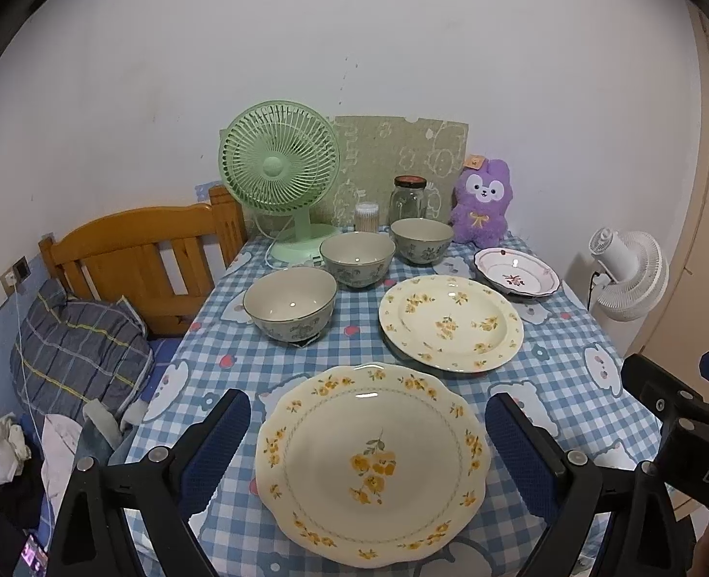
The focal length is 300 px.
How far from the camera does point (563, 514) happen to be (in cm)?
4.0

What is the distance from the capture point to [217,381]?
34.6 centimetres

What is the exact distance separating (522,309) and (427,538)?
1.317ft

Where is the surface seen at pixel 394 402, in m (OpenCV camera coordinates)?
(0.043, 0.123, 0.303)

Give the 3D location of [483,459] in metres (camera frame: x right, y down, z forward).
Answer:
(0.115, 0.152, 0.217)

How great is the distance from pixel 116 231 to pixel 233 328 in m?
0.652

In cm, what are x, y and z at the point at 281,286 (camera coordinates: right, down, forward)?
(-10.6, -0.3, 42.4)

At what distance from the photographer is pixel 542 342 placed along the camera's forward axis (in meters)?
0.379

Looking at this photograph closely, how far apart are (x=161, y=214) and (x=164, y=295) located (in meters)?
0.290

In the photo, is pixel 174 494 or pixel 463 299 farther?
pixel 463 299

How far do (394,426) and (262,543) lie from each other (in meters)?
0.181

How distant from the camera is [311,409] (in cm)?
29.3

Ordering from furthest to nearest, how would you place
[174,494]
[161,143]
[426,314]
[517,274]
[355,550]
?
1. [161,143]
2. [517,274]
3. [426,314]
4. [355,550]
5. [174,494]

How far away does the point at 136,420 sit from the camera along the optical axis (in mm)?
458

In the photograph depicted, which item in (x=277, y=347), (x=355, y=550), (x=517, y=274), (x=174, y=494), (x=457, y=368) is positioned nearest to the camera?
(x=174, y=494)

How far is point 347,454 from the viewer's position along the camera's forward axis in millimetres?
259

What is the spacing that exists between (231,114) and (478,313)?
684 mm

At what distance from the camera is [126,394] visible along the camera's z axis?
0.619 m

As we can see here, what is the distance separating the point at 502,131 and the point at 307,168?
502 millimetres

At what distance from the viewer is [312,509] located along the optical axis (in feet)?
0.671

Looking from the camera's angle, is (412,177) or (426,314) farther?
(412,177)

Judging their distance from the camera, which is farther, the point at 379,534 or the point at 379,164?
the point at 379,164

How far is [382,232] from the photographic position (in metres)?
0.718
